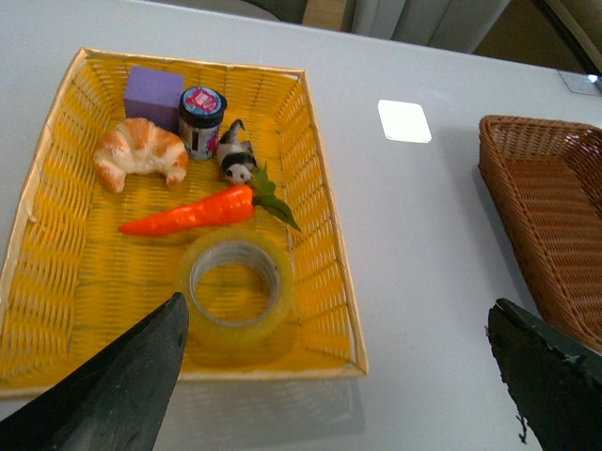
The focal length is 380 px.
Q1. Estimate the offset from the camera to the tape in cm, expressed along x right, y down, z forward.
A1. (-7.0, 1.5, 36.2)

